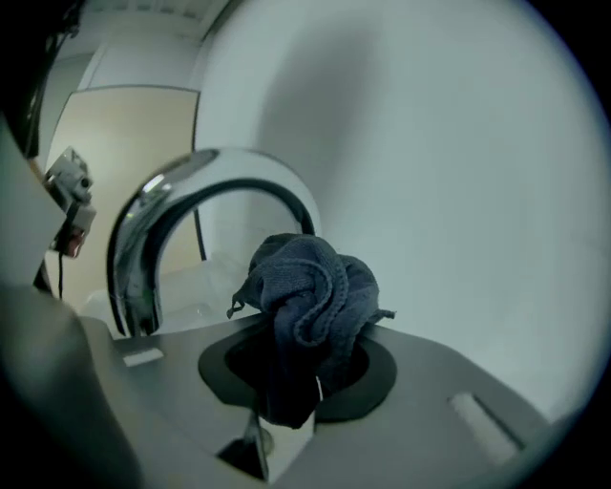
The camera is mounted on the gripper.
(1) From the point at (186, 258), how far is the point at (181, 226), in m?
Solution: It comes to 0.169m.
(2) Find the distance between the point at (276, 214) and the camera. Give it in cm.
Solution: The point at (276, 214) sits about 27.5cm away.
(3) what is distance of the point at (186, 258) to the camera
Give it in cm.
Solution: Close to 64.4cm.
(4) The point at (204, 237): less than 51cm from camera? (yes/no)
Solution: No.
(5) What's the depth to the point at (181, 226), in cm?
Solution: Roughly 62.7cm.
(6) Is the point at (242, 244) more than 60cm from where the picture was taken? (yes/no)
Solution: No.
